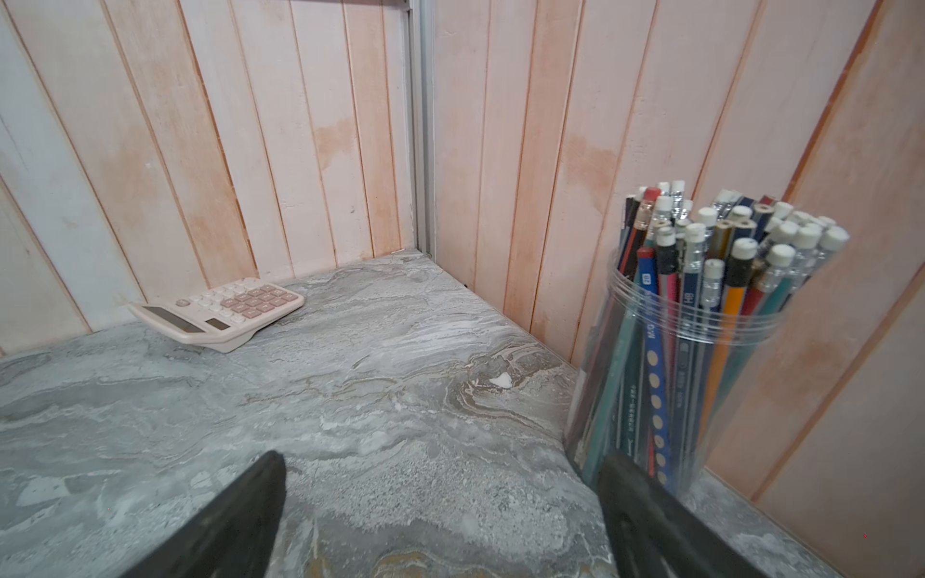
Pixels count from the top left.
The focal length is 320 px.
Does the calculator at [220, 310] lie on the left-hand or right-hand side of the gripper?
left

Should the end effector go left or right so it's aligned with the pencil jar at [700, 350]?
right

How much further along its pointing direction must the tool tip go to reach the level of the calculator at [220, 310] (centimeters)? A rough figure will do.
29 cm

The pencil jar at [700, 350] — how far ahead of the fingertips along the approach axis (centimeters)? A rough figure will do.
7 cm

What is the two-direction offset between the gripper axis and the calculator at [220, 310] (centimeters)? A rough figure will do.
29 cm to the left, 12 cm down

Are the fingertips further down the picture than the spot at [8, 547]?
no

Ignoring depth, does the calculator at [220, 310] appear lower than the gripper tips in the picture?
no

